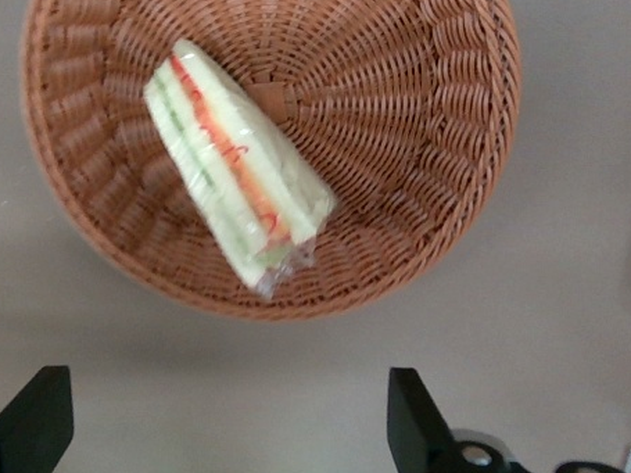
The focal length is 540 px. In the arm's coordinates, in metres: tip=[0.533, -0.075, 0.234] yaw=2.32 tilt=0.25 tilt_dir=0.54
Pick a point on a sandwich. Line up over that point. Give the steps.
Sandwich: at (237, 179)
Spot straight below the gripper: (261, 207)
Error right in the image: about -0.013 m
Error up in the image: about 0.009 m
Image right, in the arm's axes = (cos(yaw), sin(yaw)) = (cos(2.32), sin(2.32)) = (-0.681, 0.732)
Image up, in the arm's axes = (-sin(yaw), cos(yaw)) = (-0.732, -0.681)
Move = error right * image right + error up * image up = -0.013 * (-0.681, 0.732) + 0.009 * (-0.732, -0.681) = (0.002, -0.016) m
Target = tip + move = (0.533, -0.075) + (0.002, -0.016) = (0.535, -0.091) m
Distance to move = sqrt(0.002^2 + (-0.016)^2) = 0.016 m
Lined up before moving (within 0.02 m)? 0.016 < 0.02, so yes
